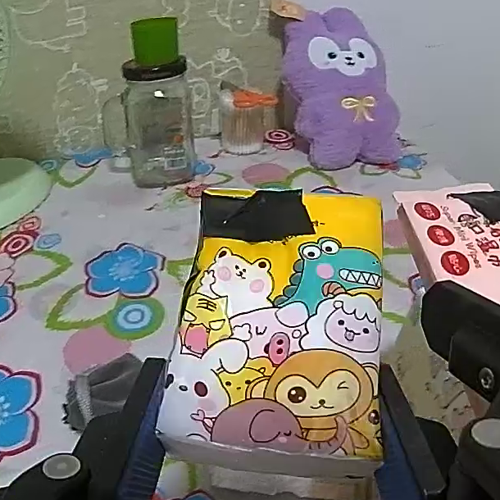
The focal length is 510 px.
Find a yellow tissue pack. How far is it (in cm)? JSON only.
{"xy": [286, 323], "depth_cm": 11.5}
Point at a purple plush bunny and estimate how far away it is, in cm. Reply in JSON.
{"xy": [343, 95], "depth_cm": 58.9}
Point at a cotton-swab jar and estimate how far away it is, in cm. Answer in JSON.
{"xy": [245, 123], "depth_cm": 62.7}
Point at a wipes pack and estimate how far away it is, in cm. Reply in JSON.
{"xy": [484, 260], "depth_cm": 13.8}
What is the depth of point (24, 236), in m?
0.495
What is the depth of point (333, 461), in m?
0.097
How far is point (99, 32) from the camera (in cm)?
59.5
